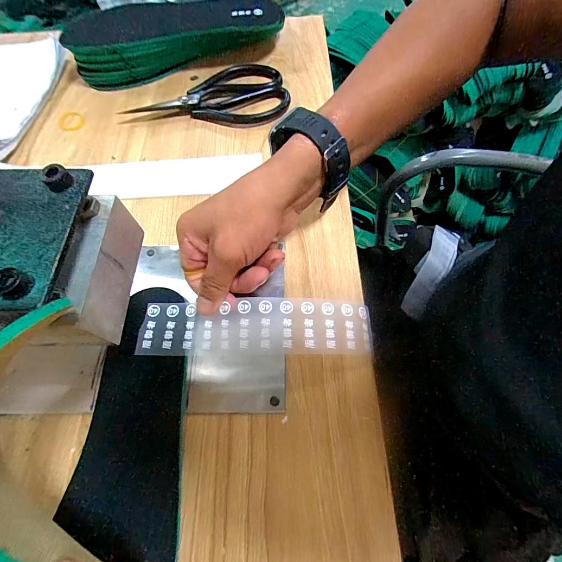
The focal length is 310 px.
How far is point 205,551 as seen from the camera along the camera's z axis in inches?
7.41

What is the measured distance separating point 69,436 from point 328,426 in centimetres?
18.4

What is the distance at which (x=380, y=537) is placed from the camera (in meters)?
0.190

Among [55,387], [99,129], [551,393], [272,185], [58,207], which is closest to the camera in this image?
[58,207]

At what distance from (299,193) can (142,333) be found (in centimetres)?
16.3

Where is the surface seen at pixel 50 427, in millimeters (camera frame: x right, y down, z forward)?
(-166, 106, 223)

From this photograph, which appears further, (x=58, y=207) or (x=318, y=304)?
(x=318, y=304)

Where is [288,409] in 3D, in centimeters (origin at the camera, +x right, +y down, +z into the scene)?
(0.5, 9.2, 22.2)

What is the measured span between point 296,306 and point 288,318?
0.012 m

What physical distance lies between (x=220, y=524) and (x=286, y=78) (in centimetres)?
45.2

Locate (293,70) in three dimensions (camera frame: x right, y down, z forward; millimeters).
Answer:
(16, -271, 397)

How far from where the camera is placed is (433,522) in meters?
0.351

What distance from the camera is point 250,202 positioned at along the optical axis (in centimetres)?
20.4

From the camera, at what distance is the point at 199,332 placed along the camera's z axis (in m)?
0.243

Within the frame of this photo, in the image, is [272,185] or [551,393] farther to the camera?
[551,393]

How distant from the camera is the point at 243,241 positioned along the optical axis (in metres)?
0.204

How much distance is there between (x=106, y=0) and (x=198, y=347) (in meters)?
2.631

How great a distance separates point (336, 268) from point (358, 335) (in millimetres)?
64

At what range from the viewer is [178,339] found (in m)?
0.242

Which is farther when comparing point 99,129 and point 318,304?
point 99,129

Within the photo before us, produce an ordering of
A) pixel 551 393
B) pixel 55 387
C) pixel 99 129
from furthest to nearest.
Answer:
pixel 99 129 → pixel 551 393 → pixel 55 387

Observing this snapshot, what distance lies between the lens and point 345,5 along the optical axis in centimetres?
217.1

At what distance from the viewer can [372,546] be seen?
0.614 feet
